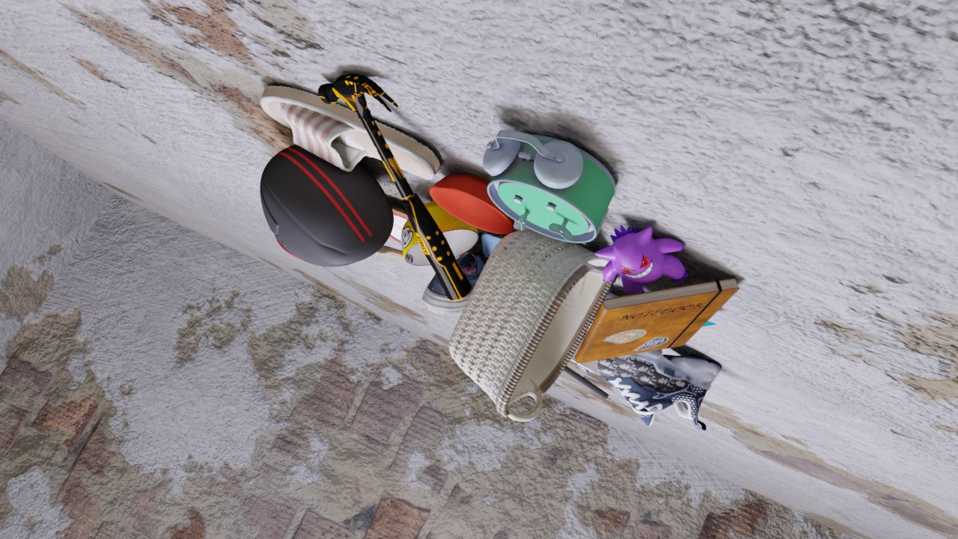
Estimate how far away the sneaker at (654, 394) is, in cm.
118.5
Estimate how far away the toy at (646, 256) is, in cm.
79.6
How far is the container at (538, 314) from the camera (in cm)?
91.9
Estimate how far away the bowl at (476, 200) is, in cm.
90.1
